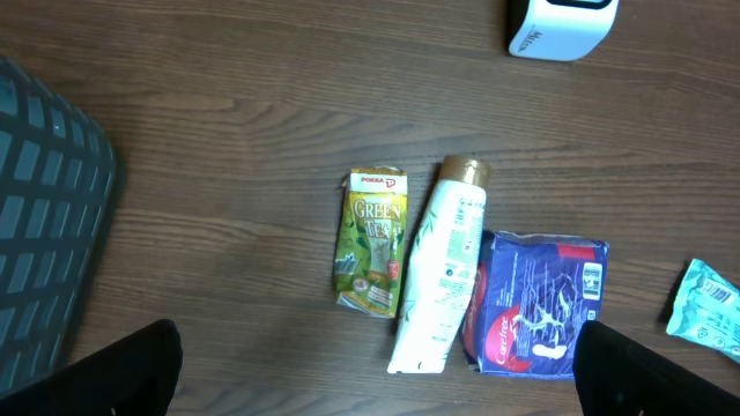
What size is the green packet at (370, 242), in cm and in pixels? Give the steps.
True size ≈ 12.8 cm
Edge pixels: (364, 311), (377, 168)
Size in pixels = √((377 - 364)² + (311 - 168)²) = 144 px
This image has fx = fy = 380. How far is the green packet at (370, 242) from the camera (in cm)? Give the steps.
Distance = focal length · true size / size in pixels = 380 · 12.8 / 144 = 33.8 cm
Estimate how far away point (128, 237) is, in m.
0.364
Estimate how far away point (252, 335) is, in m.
0.366
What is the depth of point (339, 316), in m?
0.375
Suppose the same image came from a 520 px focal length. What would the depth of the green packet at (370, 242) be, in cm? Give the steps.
Distance = focal length · true size / size in pixels = 520 · 12.8 / 144 = 46.2 cm
